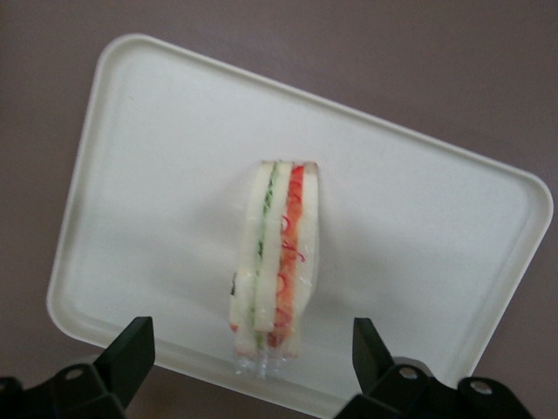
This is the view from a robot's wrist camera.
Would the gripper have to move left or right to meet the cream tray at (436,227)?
Right

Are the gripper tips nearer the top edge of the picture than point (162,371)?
Yes

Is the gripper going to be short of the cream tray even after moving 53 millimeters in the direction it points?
Yes

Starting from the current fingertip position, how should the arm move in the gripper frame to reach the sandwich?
Right: 8 millimeters, up: 8 millimeters and forward: 69 millimeters

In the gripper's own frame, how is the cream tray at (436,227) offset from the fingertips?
Right: 143 millimeters, up: 21 millimeters and forward: 125 millimeters

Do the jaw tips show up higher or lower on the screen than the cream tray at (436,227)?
Lower

